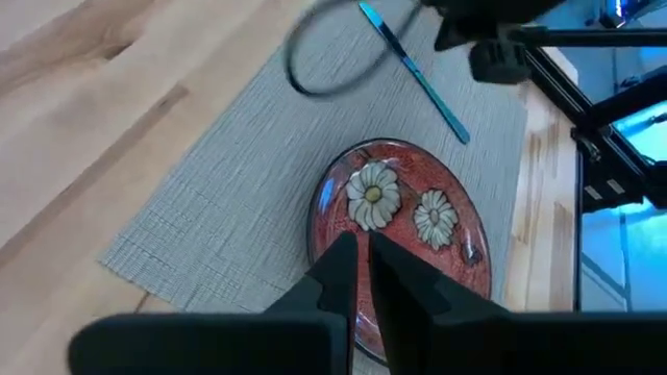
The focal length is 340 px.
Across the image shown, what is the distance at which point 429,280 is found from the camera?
7.1cm

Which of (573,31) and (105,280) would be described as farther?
(573,31)

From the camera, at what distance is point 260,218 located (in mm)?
280

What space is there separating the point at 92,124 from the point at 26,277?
10.8 centimetres

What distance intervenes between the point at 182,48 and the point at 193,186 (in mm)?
127

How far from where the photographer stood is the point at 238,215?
0.272m

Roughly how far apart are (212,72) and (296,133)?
9.2 centimetres

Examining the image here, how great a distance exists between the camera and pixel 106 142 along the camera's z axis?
0.789 ft

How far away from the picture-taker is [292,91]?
1.102ft

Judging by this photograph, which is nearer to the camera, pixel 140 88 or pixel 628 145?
pixel 140 88

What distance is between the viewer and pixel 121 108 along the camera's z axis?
0.829 ft

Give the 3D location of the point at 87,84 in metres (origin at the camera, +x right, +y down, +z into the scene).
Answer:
(-0.183, -0.077, 0.246)

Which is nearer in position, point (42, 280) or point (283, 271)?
point (42, 280)

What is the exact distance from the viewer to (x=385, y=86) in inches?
15.99

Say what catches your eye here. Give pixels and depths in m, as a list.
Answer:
- plate (401,225): 0.345 m

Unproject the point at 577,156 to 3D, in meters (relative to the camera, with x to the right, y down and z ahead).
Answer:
(0.438, -0.060, 0.605)

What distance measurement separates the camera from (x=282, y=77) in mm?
335

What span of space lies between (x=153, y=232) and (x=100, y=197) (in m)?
0.042
